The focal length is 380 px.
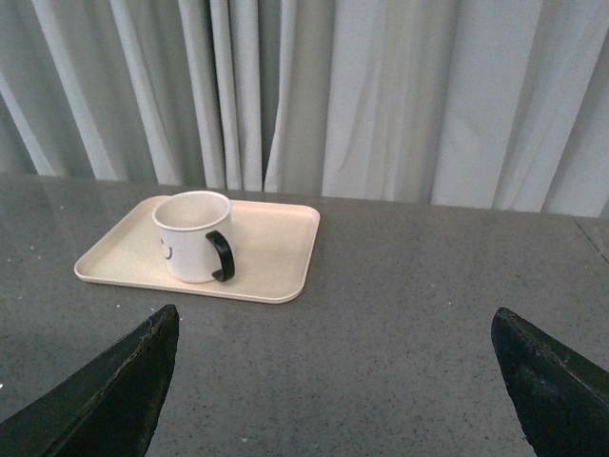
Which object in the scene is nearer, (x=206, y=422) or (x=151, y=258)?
(x=206, y=422)

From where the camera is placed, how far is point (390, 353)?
1.270 feet

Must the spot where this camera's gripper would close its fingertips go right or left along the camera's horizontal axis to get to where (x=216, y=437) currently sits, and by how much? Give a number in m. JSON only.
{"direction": "left", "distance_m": 0.082}

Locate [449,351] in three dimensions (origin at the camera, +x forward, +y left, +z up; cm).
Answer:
(39.0, -14.9, -12.3)

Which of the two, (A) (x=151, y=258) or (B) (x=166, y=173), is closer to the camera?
(A) (x=151, y=258)

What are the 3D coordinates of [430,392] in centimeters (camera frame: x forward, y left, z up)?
(34.9, -11.7, -14.8)

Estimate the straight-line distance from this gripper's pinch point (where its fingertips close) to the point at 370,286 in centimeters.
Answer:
38.6

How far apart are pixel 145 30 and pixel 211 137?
7.25 inches

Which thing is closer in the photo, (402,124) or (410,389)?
(410,389)

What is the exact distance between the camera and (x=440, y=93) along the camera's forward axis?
1.837 feet

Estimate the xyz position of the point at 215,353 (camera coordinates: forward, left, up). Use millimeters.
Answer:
(388, 92, -124)

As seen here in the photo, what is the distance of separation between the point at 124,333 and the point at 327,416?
0.24 m

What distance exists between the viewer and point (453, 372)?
1.205 ft

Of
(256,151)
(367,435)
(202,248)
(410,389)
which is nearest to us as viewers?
(367,435)

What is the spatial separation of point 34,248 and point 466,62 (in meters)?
0.67

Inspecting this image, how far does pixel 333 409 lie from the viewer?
0.34m

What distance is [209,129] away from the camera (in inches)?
25.28

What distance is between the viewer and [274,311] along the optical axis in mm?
439

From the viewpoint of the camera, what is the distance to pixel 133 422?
77 mm

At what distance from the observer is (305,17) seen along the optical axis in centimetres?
52.4

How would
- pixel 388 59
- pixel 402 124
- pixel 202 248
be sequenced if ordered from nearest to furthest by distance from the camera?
1. pixel 202 248
2. pixel 388 59
3. pixel 402 124

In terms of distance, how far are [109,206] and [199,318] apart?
1.144ft

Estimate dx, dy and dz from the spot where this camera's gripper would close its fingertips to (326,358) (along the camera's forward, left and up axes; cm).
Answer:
(28.2, -1.4, -10.4)

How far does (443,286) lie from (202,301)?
0.30 metres

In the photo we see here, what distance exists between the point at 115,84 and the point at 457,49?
555 mm

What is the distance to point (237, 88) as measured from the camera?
0.60 meters

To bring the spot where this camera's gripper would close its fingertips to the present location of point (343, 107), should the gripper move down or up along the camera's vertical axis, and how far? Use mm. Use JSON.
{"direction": "up", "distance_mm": 210}
